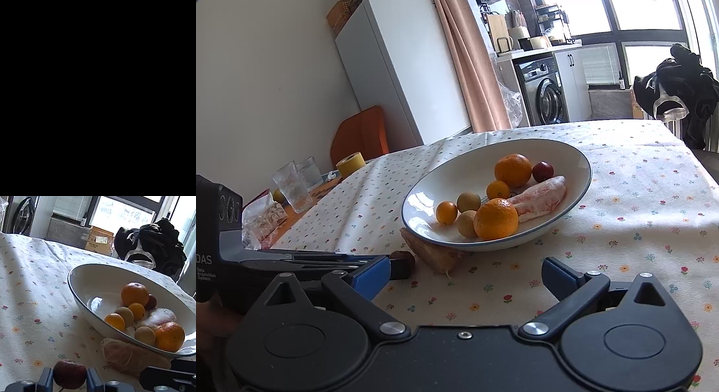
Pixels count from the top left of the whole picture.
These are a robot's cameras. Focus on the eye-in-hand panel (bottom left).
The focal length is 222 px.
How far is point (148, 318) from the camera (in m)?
0.305
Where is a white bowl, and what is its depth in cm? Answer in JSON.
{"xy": [91, 289], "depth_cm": 32.0}
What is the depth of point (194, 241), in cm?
132.4
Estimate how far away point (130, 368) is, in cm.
21.3
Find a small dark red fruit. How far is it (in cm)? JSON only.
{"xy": [69, 373], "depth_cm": 13.9}
